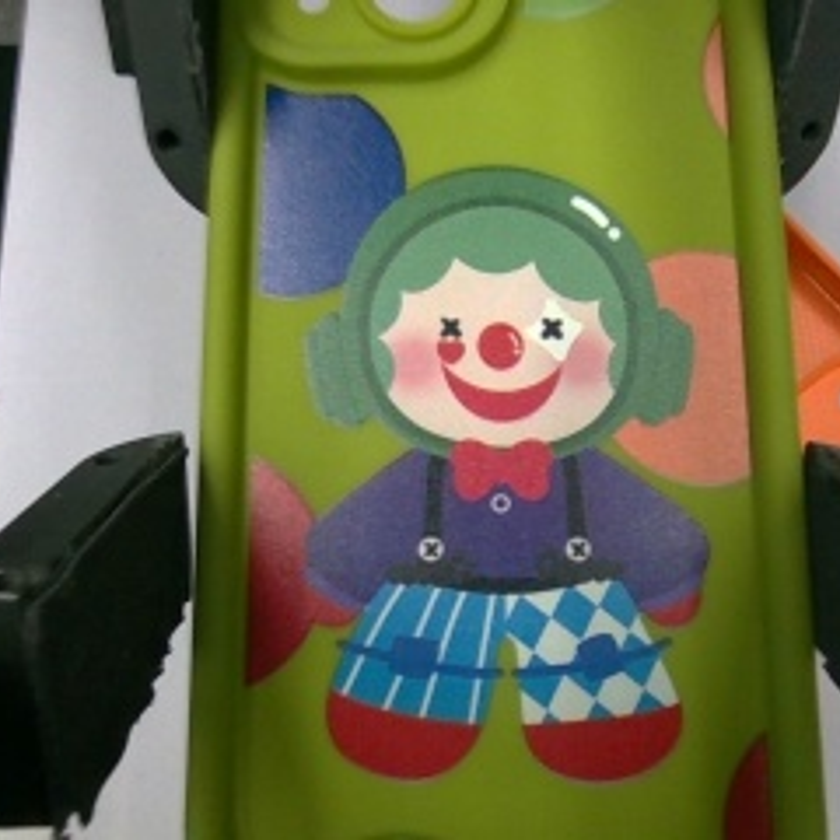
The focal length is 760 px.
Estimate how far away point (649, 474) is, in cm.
8.3
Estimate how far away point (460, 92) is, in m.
0.09
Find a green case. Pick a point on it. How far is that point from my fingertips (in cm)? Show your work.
Where the fingertips would meet: pixel (472, 464), depth ≈ 11.2 cm
Green case: pixel (502, 659), depth ≈ 8.0 cm
Forward = object depth - fingertip depth = 8.0 - 11.2 = -3.2 cm
Right of the fingertips ≈ 0.1 cm
Down from the fingertips ≈ 1.9 cm
Distance = √(forward² + right² + down²) = √((-3.2)² + 0.1² + 1.9²) = 3.7 cm
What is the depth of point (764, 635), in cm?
8.0
